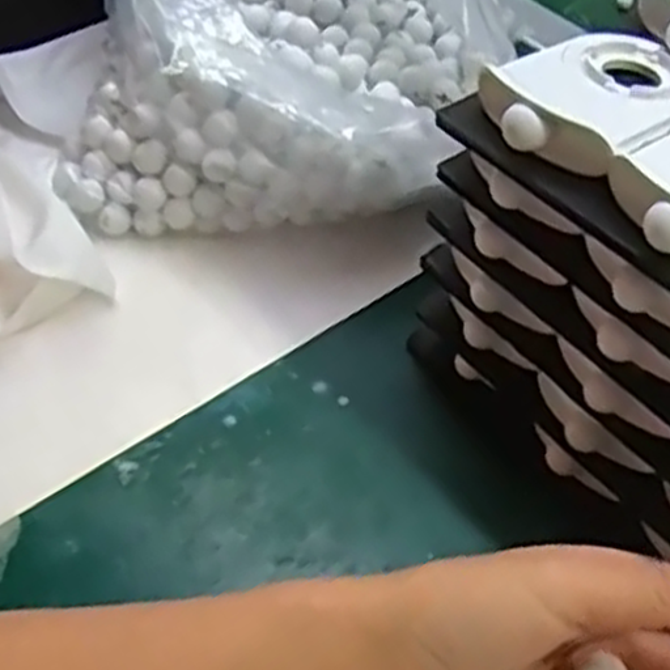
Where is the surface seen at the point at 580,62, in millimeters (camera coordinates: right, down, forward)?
(89, -99, 352)

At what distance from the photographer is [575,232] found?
34.0cm

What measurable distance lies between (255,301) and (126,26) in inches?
5.71

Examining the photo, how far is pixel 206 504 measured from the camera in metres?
0.388

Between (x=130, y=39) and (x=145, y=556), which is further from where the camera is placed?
(x=130, y=39)

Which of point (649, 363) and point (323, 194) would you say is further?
point (323, 194)

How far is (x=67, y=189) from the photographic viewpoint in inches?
18.32

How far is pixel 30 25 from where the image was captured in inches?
23.06

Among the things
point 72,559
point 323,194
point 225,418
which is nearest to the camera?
point 72,559

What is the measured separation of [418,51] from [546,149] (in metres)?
0.213

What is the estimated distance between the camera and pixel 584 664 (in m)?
0.304

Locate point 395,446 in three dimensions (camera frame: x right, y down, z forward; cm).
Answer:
(2.5, 4.7, 40.7)

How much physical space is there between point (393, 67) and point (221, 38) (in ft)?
0.308

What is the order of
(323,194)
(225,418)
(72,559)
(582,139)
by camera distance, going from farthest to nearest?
(323,194) > (225,418) > (72,559) > (582,139)

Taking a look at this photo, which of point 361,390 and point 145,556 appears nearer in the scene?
point 145,556

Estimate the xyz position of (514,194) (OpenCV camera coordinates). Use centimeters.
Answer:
(6.3, -4.9, 34.1)

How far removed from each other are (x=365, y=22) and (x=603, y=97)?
22.6cm

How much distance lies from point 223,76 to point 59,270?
11.3 cm

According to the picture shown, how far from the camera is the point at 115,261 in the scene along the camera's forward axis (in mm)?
469

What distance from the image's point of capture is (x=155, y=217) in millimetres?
474

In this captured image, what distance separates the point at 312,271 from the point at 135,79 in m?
0.124

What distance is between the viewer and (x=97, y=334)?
0.435m

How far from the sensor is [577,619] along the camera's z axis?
0.920 feet
